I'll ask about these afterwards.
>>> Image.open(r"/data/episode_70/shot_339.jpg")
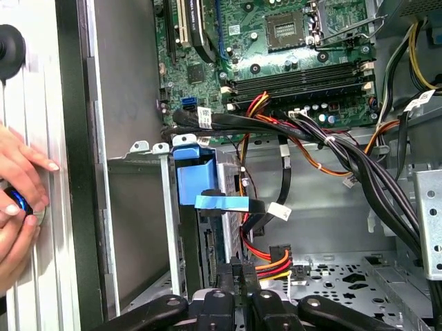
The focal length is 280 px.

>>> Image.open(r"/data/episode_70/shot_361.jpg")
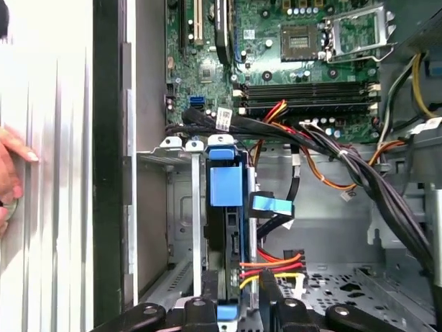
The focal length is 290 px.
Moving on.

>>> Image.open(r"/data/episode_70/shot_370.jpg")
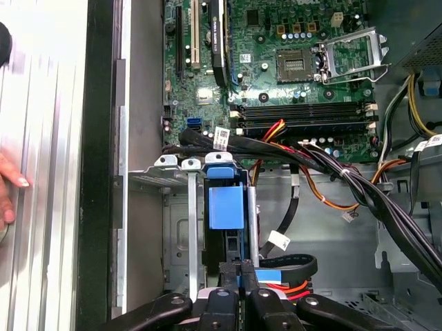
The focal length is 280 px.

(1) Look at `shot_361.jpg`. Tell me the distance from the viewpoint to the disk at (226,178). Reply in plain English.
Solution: Depth: 19.2 centimeters.
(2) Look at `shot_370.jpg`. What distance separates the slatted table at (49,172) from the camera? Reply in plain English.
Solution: Roughly 35.1 centimeters from the viewpoint.
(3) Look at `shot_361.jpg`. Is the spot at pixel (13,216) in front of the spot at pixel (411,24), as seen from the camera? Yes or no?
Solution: No
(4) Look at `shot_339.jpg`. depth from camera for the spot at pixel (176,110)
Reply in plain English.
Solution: The depth is 28.2 centimeters.
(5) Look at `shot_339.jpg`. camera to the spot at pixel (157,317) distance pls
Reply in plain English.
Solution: Looks like 9.3 centimeters.
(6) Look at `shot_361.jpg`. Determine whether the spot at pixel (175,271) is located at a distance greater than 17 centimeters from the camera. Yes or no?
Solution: Yes
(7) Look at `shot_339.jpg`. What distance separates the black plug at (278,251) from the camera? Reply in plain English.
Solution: The black plug at (278,251) sits about 19.3 centimeters away.
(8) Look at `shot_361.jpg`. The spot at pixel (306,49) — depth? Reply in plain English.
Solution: 32.8 centimeters.
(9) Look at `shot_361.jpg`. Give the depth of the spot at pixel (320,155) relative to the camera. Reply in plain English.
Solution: Estimated at 33.7 centimeters.
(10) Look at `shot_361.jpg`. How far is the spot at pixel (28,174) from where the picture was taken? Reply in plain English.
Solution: Looks like 37.2 centimeters.
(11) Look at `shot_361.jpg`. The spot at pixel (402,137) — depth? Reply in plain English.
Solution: Somewhere near 28.2 centimeters.
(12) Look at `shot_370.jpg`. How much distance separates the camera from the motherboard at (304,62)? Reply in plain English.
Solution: Approximately 32.0 centimeters.
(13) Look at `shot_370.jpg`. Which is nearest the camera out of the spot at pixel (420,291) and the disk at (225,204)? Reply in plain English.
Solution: The closer one is the disk at (225,204).
